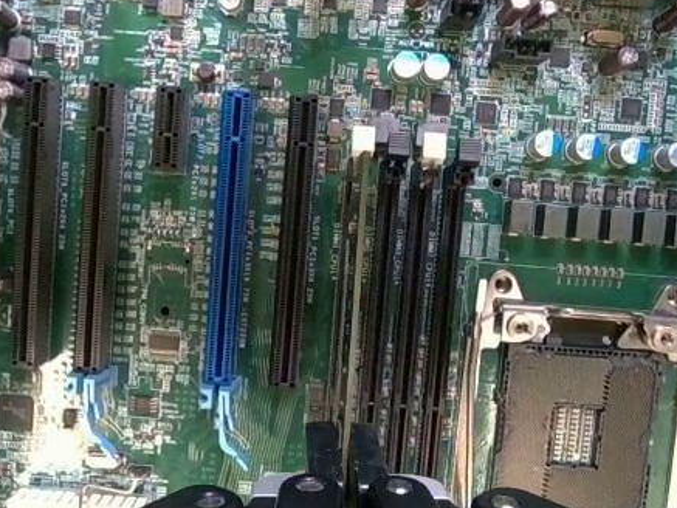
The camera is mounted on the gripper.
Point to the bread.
I don't see any bread in this image.
Estimate depth: the point at (386, 394). Report lengths in mm. A rough figure will do. Tell me briefly.
Somewhere near 195 millimeters.
For this image, is the point at (529, 446) less than 100 millimeters away from the camera?
No.
What's the depth to the empty CPU socket? Report lengths in mm. A rough figure will do. Tell me briefly.
201 millimeters or so.
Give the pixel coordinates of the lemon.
There isn't a lemon in this view.
